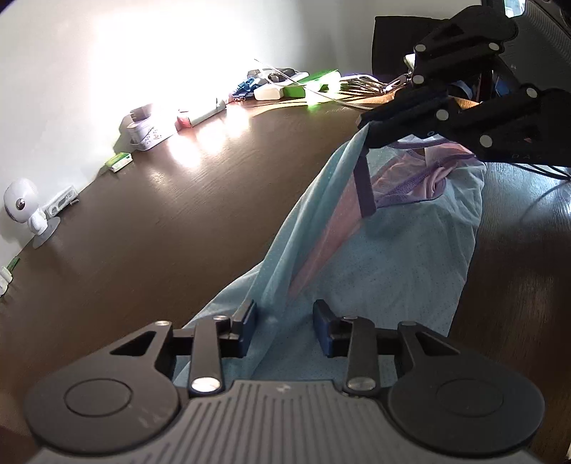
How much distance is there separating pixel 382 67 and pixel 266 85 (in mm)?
522

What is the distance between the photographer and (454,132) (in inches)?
4.43

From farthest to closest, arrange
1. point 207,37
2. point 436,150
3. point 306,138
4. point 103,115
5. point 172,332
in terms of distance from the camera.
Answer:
point 207,37 → point 103,115 → point 306,138 → point 436,150 → point 172,332

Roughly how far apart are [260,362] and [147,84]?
2.074 ft

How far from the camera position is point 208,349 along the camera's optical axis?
77 mm

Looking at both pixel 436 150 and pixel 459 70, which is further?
pixel 436 150

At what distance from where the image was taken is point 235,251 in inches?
9.01

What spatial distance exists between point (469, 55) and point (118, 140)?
0.639m

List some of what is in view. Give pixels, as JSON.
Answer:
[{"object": "stand", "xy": [25, 211]}, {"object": "white wall", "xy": [89, 54]}]

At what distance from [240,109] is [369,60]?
92.6 centimetres

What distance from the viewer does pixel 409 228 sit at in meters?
0.192

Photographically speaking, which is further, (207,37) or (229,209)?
(207,37)

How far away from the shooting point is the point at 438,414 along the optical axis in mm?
44

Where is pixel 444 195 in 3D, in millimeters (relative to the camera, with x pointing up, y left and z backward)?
(43, -142, -208)

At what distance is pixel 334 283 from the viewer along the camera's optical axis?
0.176 m

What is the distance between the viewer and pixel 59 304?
227 mm

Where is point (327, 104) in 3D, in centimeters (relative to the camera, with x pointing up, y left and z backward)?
(25.9, -7.8, -45.0)

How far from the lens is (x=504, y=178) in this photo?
0.734ft
